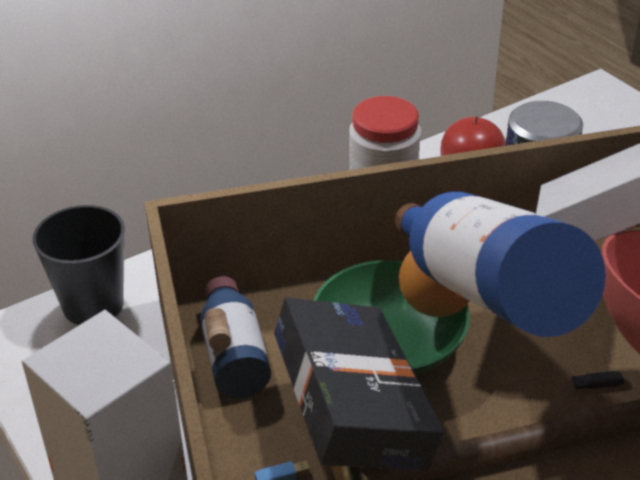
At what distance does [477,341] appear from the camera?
992 millimetres

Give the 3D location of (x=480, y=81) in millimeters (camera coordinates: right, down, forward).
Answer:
(231, -228, 1558)

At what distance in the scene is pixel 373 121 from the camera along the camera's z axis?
1.028 meters

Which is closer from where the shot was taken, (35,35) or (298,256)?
(298,256)

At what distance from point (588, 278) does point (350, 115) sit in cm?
77.3

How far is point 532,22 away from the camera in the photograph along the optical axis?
108.55 inches

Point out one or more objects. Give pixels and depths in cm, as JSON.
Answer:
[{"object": "cylinder", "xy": [217, 329], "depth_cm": 90.9}]

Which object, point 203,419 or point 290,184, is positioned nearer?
point 203,419

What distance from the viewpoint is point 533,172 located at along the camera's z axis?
1.043 meters

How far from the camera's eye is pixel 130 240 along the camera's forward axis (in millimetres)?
1351

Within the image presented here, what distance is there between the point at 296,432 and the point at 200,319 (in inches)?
6.54

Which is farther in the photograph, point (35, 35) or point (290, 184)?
point (35, 35)

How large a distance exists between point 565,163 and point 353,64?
1.418 feet

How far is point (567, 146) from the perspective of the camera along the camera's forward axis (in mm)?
1033

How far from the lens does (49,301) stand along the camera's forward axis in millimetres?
1046

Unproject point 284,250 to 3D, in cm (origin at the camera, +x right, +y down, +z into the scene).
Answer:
(-3.4, 1.0, 103.0)

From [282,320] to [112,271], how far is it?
0.180 metres

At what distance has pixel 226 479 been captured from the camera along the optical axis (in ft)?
2.875
